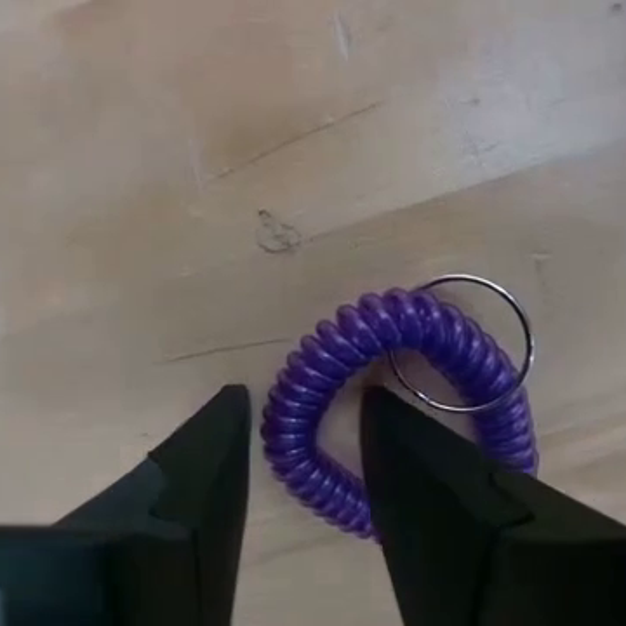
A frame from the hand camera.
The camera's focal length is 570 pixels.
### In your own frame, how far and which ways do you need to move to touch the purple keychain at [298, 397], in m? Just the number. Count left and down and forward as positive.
(0.005, -0.012, -0.015)

